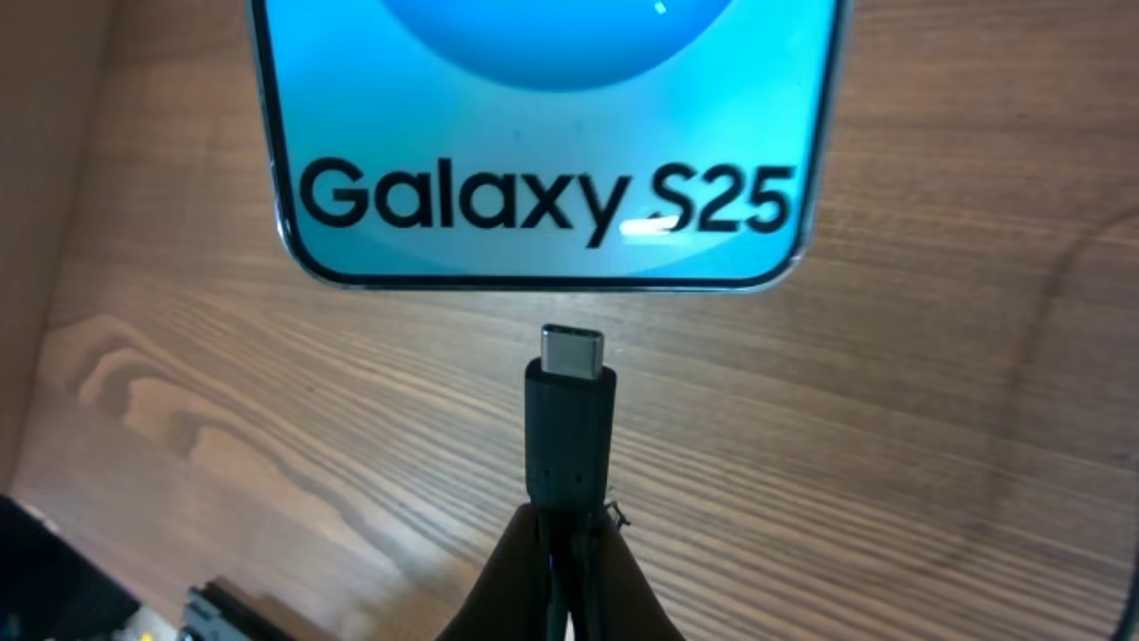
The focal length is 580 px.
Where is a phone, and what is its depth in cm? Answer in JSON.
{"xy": [527, 145], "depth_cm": 7.0}
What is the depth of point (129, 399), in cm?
56.7
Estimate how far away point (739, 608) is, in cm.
28.9
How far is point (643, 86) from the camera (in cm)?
6.8
